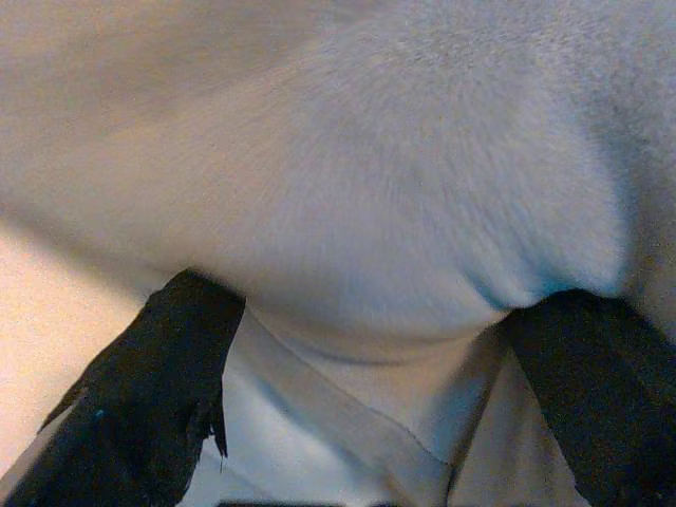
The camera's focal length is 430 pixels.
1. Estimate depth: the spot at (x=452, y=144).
Approx. 2.5 inches.
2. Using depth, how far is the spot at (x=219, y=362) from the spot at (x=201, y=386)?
Approx. 0.2 inches.
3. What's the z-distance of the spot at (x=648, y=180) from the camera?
Approx. 2.4 inches.
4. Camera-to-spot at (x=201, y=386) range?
Approx. 2.9 inches.
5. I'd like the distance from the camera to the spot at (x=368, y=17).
Approx. 2.4 inches.
